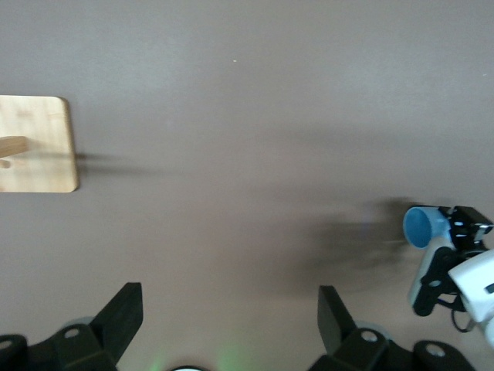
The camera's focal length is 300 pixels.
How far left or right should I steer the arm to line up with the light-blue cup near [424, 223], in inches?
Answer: right by 11.9 inches
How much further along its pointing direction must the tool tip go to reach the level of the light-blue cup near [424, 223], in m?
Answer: 0.330 meters
